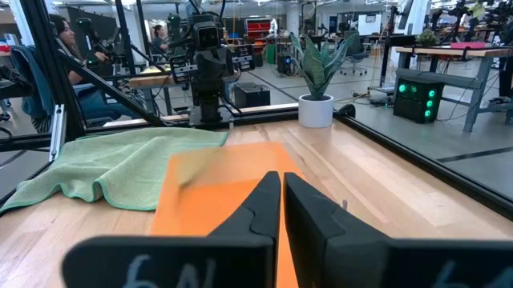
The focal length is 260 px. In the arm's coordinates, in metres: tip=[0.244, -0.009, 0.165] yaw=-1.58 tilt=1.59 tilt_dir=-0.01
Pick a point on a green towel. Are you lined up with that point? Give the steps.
Green towel: at (115, 179)
Spot straight below the gripper: below the picture
Offset right in the picture: about -0.259 m
Offset up in the picture: about 0.296 m
Picture right, in the arm's axes = (cos(yaw), sin(yaw)) = (cos(-1.58), sin(-1.58)) = (-0.009, -1.000)
Picture up, in the arm's axes = (-sin(yaw), cos(yaw)) = (1.000, -0.009)
Move = offset right * picture right + offset up * picture up = -0.259 * (-0.009, -1.000) + 0.296 * (1.000, -0.009) = (0.298, 0.256) m
Target = tip + move = (0.244, -0.009) + (0.298, 0.256) = (0.542, 0.247) m
Distance to move = sqrt(0.298^2 + 0.256^2) = 0.393 m
Lined up (within 0.02 m)? 0.393 >= 0.02, so no
